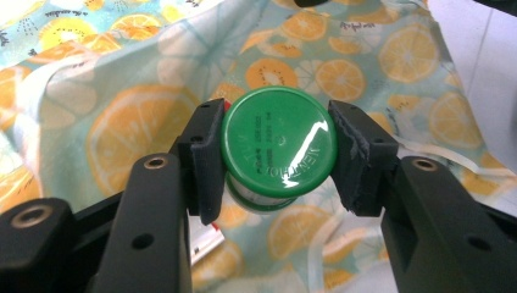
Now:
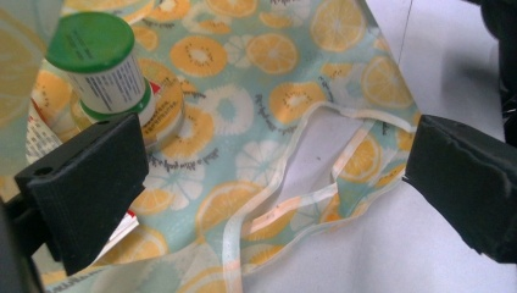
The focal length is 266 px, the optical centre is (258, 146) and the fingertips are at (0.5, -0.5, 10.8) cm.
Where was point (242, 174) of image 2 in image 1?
[309, 198]
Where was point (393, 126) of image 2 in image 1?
[458, 164]
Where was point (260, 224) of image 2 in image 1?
[328, 249]
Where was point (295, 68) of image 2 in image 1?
[362, 97]
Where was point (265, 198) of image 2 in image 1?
[335, 226]
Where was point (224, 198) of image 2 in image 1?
[293, 220]
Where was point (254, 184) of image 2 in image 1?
[321, 210]
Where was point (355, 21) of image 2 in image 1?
[428, 54]
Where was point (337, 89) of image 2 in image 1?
[402, 122]
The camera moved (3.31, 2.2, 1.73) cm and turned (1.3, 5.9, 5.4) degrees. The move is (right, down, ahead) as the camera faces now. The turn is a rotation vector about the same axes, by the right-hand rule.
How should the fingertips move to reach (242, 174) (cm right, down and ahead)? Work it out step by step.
Same point in image 1: (309, 198)
Lens distortion: small
Without the rotation = (309, 198) rotated by (-1.3, -5.9, -5.4) degrees = (286, 200)
Parallax in x = 286 - 242 = 44 px
Pixels from centre = 286 - 258 = 28 px
Depth = (focal length · move right - pixels from centre · move ahead) / parallax = (266 · 3.31 - 28 · 1.73) / 44 = (880.46 - 48.44) / 44 = 832.02 / 44 = 18.9 cm
Right of the camera = (x - centre x) · depth / focal length = (242 - 258) · 18.9 / 266 = -1.1 cm
Down from the camera = (y - centre y) · depth / focal length = (174 - 146) · 18.9 / 266 = 2.0 cm
Offset = (right, down, depth) - fingertips = (-1.1, 2.0, 18.9) - (0.5, -0.5, 10.8) = (-1.6, 2.5, 8.1) cm
Between the fingers? no
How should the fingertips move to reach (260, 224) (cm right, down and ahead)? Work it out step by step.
Same point in image 1: (328, 249)
Lens distortion: small
Without the rotation = (328, 249) rotated by (-1.3, -5.9, -5.4) degrees = (309, 248)
Parallax in x = 309 - 260 = 49 px
Pixels from centre = 309 - 258 = 51 px
Depth = (focal length · move right - pixels from centre · move ahead) / parallax = (266 · 3.31 - 51 · 1.73) / 49 = (880.46 - 88.23) / 49 = 792.23 / 49 = 16.2 cm
Right of the camera = (x - centre x) · depth / focal length = (260 - 258) · 16.2 / 266 = 0.1 cm
Down from the camera = (y - centre y) · depth / focal length = (224 - 146) · 16.2 / 266 = 4.8 cm
Offset = (right, down, depth) - fingertips = (0.1, 4.8, 16.2) - (0.5, -0.5, 10.8) = (-0.4, 5.3, 5.4) cm
Between the fingers? no
